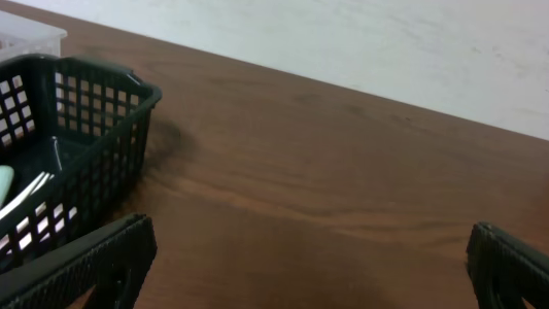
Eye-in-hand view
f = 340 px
[request] How far to go forward till I'm level with the basket at [67, 106] (centimeters)? Reply in plain English.
[reply] The forward distance from the fingertips along the approach axis to the basket at [67, 106] is 21.8 centimeters.
[request] Which way must you shift to be aligned with the basket at [67, 106]: left or right? Reply in plain English.
[reply] Aligning the TCP with the basket at [67, 106] requires a shift to the left.
